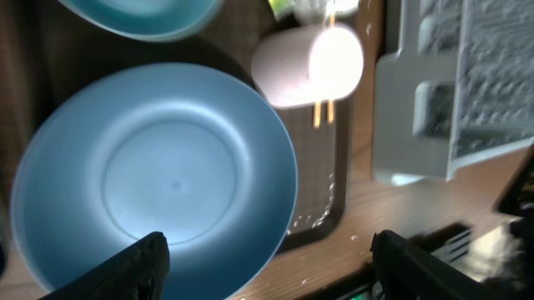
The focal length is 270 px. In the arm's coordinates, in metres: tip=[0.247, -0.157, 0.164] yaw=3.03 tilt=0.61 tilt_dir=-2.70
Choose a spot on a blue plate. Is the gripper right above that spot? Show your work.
Blue plate: pixel (160, 155)
Going straight down, the gripper lands at: (169, 162)
Error right in the image: about -0.007 m
Error up in the image: about 0.006 m
Image right, in the arm's axes = (cos(yaw), sin(yaw)) = (cos(3.03), sin(3.03)) = (-0.994, 0.111)
Image up, in the arm's axes = (-sin(yaw), cos(yaw)) = (-0.111, -0.994)
Move = error right * image right + error up * image up = -0.007 * (-0.994, 0.111) + 0.006 * (-0.111, -0.994) = (0.006, -0.007) m
Goal = tip + move = (0.247, -0.157) + (0.006, -0.007) = (0.253, -0.164) m
Length of the move = sqrt(0.006^2 + (-0.007)^2) = 0.009 m
Lined up (within 0.02 m)? 0.009 < 0.02, so yes
